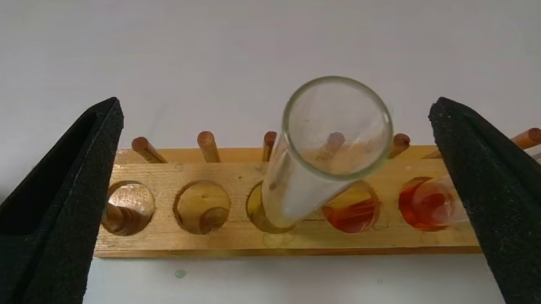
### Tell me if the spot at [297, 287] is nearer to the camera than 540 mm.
Yes.

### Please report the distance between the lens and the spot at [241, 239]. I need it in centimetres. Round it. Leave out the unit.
16

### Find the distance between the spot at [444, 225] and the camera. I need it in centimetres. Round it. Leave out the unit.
17

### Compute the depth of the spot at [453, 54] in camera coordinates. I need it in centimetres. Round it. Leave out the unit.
29

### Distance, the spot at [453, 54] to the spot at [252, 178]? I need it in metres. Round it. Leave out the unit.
0.20

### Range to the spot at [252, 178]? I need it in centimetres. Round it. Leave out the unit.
17

